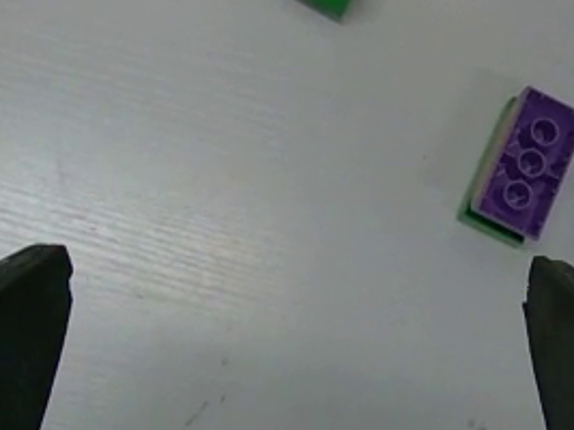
[INFO] depth to the spot at pixel column 78, row 403: 37 cm
[INFO] the spot at pixel column 136, row 59 depth from viewpoint: 39 cm
[INFO] true distance the spot at pixel column 254, row 267 to the spot at pixel column 136, row 59: 11 cm
[INFO] distance camera to the spot at pixel column 254, row 267: 39 cm
